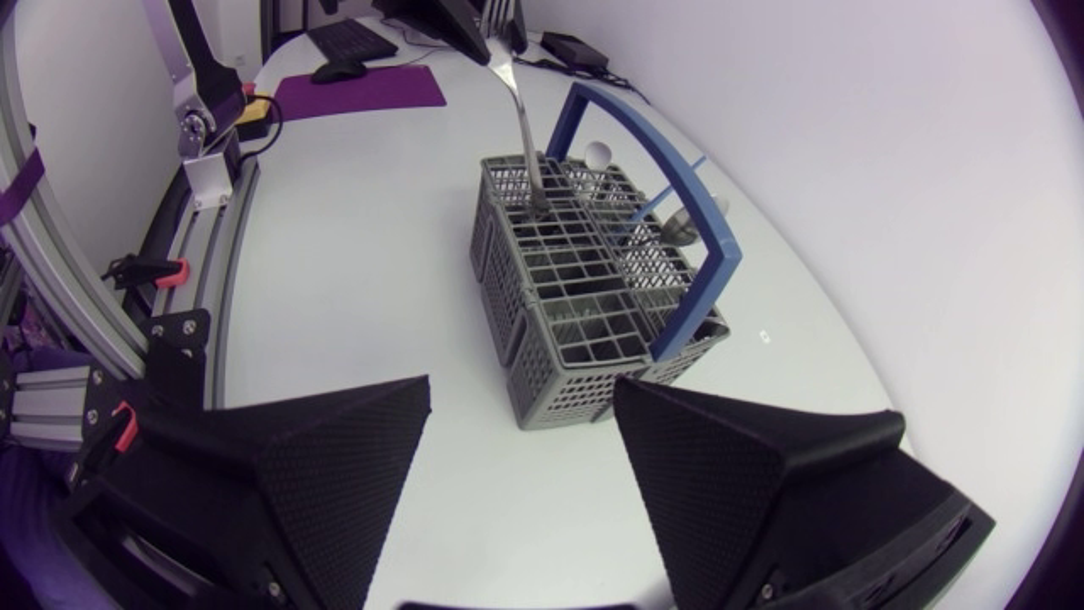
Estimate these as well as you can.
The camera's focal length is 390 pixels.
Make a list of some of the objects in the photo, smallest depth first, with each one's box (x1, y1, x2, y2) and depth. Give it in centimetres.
- black computer mouse: [310, 61, 368, 85]; 63.7 cm
- purple mouse pad: [274, 64, 447, 120]; 69.5 cm
- black keyboard: [307, 19, 398, 63]; 81.0 cm

